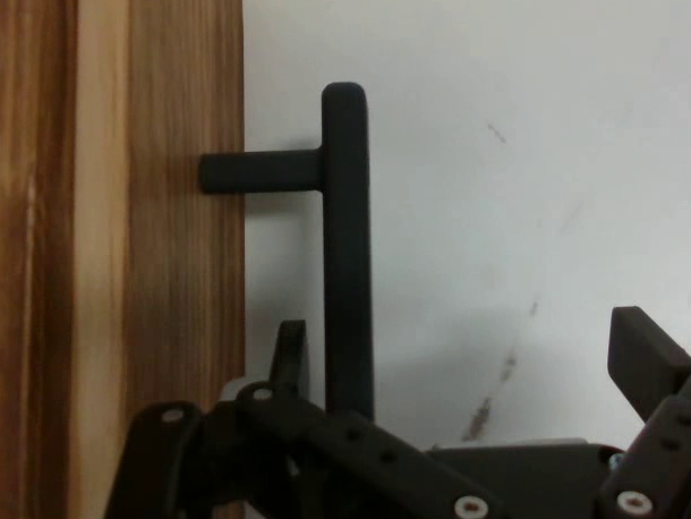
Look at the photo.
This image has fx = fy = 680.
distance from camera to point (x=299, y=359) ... 16 cm
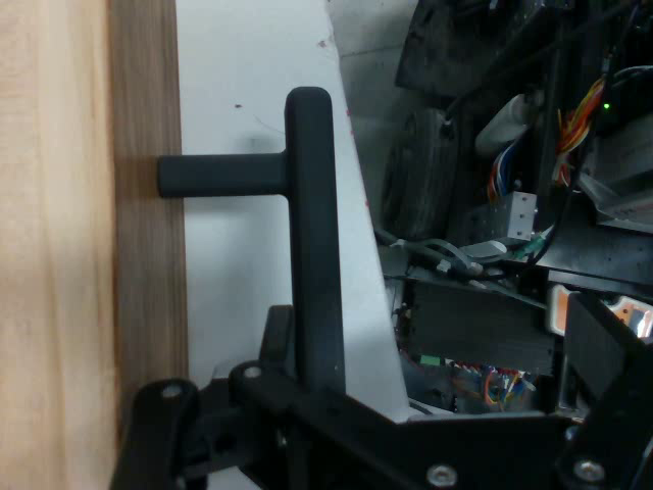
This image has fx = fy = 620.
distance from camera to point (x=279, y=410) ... 12 cm
